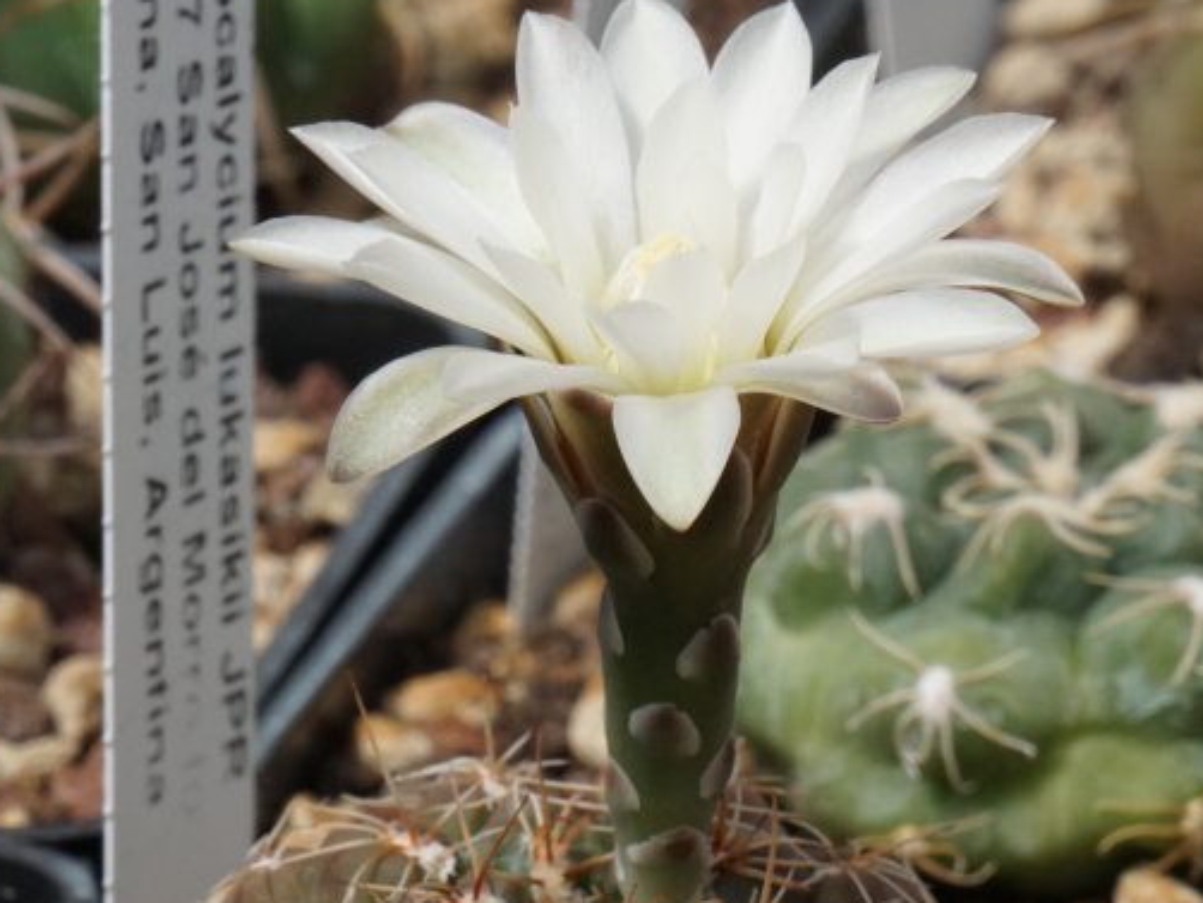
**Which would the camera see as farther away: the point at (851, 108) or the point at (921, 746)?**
The point at (921, 746).

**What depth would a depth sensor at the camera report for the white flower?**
27.8 cm.

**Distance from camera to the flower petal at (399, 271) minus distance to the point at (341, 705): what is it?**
-13.8 cm.

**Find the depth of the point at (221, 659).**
34.2 cm.

